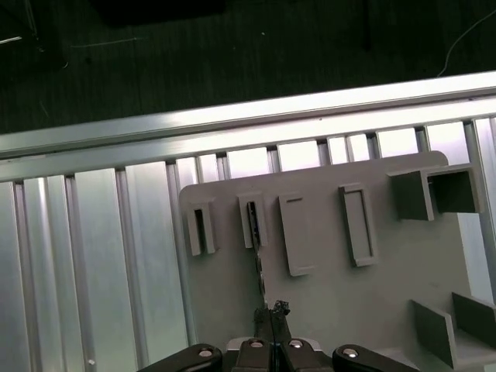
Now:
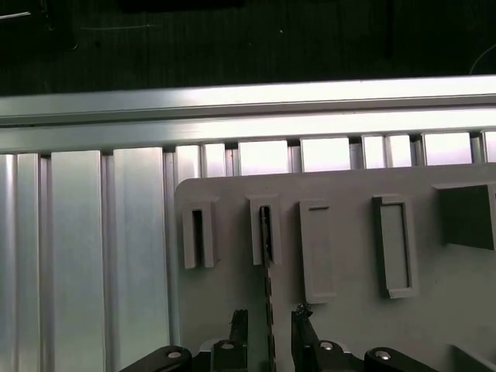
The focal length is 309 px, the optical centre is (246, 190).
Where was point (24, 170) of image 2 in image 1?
[53, 189]
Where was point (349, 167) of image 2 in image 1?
[318, 164]
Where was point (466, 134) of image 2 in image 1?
[412, 129]
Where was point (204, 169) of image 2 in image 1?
[200, 176]
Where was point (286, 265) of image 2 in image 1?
[273, 247]
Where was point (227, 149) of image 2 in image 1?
[218, 157]
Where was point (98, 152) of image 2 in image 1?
[112, 169]
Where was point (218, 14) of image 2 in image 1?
[201, 22]
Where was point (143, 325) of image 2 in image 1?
[162, 306]
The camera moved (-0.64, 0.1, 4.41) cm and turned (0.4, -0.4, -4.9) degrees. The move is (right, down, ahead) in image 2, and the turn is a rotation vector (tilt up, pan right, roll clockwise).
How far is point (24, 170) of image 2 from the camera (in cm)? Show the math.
Same point in image 1: (53, 189)
Lens distortion: small
Corrected for the turn = (53, 189) rotated by (-0.4, 0.4, 4.9) degrees = (57, 175)
Parallax in x = 57 - 24 = 33 px
Pixels from centre = 57 - 246 = -189 px
Depth = (focal length * move right - pixels from centre * move ahead) / parallax = (309 * (-0.64) - (-189) * 4.41) / 33 = (-197.76 - (-833.49)) / 33 = 635.73 / 33 = 19.3 cm
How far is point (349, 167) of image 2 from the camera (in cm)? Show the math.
Same point in image 1: (318, 164)
Lens distortion: small
Corrected for the turn = (318, 164) rotated by (-0.4, 0.4, 4.9) degrees = (322, 172)
Parallax in x = 322 - 349 = -27 px
Pixels from centre = 322 - 246 = 76 px
Depth = (focal length * move right - pixels from centre * move ahead) / parallax = (309 * (-0.64) - 76 * 4.41) / (-27) = (-197.76 - 335.16) / (-27) = -532.92 / (-27) = 19.7 cm
